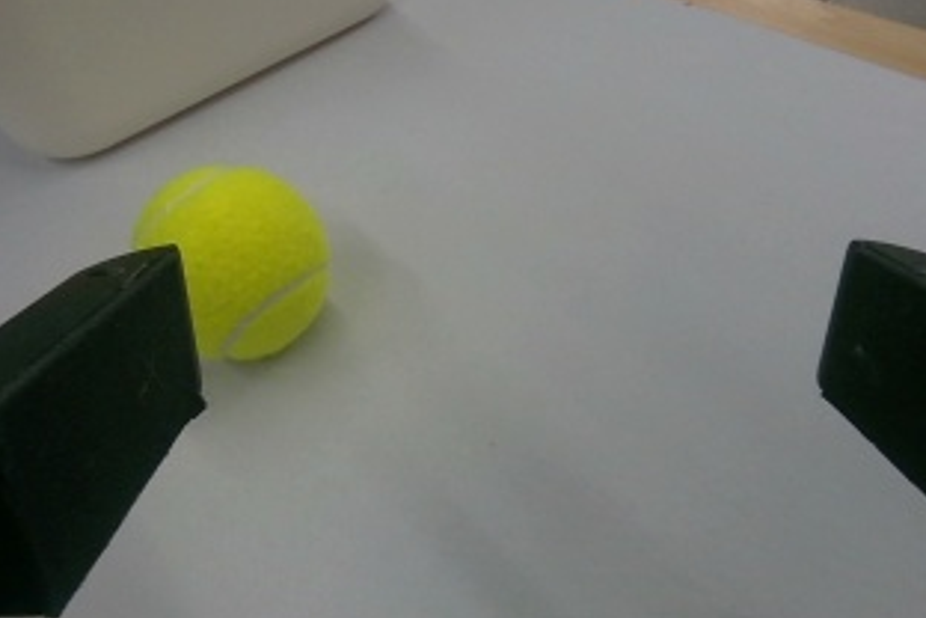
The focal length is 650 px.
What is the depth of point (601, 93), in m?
0.347
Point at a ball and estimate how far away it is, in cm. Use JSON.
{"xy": [241, 227], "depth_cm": 19.9}
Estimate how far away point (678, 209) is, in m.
0.281
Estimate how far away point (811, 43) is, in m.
0.371
